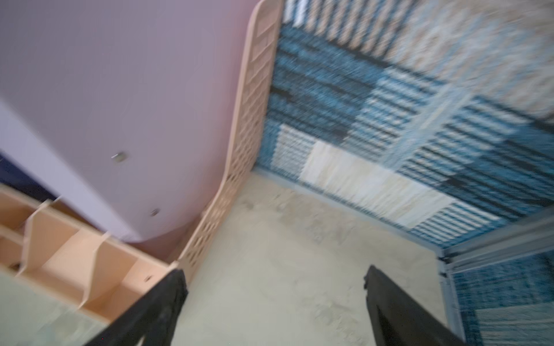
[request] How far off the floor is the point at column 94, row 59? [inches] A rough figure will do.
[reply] 10
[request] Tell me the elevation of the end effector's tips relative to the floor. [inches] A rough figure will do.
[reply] 9
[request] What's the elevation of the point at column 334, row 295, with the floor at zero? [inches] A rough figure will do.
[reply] 0
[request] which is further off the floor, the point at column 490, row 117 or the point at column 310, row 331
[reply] point at column 490, row 117
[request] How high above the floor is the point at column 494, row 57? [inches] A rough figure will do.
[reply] 10
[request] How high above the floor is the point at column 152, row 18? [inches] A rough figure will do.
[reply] 10
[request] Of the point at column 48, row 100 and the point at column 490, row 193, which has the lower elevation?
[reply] point at column 490, row 193
